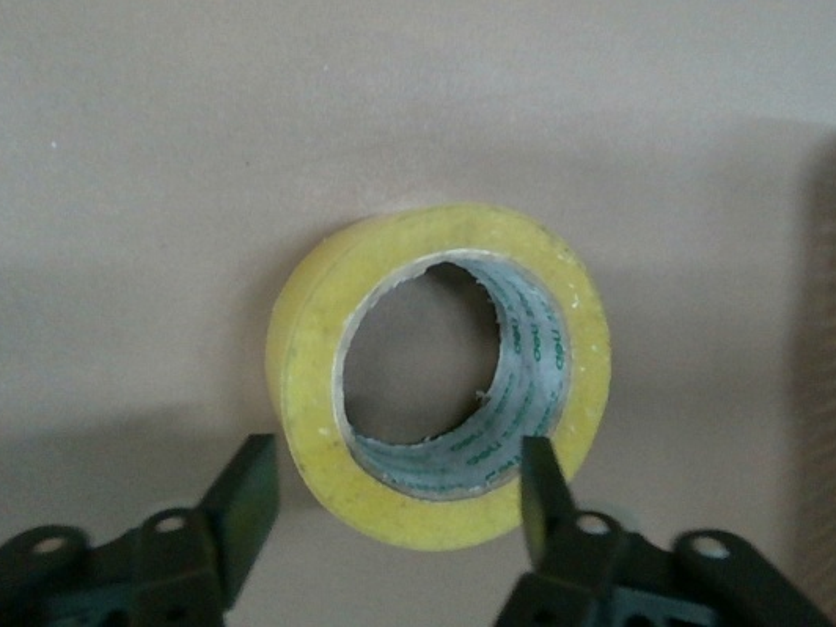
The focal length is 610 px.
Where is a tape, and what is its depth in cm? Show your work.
Location: (442, 492)
Endpoints: (285, 430), (604, 315)
Size in the image = √((604 − 285)² + (430 − 315)²) = 339 px
True size ≈ 10.9 cm
Depth = focal length × true size ÷ size in the image = 610 × 10.9 ÷ 339 = 19.6 cm
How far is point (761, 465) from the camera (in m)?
0.300
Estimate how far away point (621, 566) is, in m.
0.103
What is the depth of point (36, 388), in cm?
18.6
